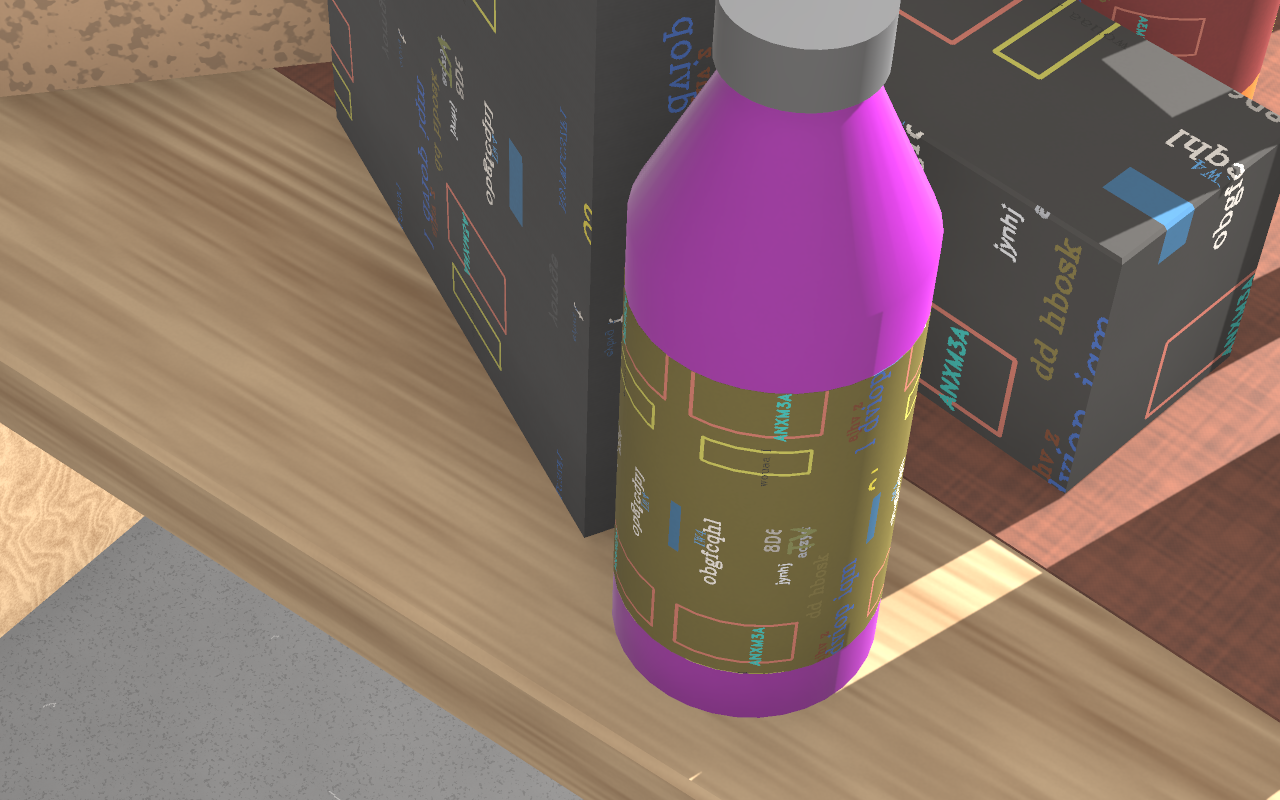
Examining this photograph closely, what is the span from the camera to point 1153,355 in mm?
513

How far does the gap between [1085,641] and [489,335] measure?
148mm

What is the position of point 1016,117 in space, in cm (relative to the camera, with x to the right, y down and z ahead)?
(8.0, -6.0, 49.9)

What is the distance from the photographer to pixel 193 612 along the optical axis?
144.5cm

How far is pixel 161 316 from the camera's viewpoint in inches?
21.74

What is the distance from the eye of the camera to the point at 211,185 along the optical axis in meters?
0.58

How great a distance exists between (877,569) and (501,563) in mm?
87

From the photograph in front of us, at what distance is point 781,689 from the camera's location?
18.59 inches

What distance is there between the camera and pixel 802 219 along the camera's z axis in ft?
1.28

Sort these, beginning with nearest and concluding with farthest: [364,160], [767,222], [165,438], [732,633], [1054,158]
[767,222] < [732,633] < [1054,158] < [165,438] < [364,160]

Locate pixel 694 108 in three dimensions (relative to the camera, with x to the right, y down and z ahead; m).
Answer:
(0.009, -0.050, 0.400)

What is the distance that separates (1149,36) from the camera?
0.54m

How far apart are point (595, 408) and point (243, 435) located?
0.09 m

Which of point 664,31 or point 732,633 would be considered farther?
point 732,633

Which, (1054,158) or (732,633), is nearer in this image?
(732,633)

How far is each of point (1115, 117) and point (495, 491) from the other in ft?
0.52

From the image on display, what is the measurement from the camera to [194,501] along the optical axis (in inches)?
20.66
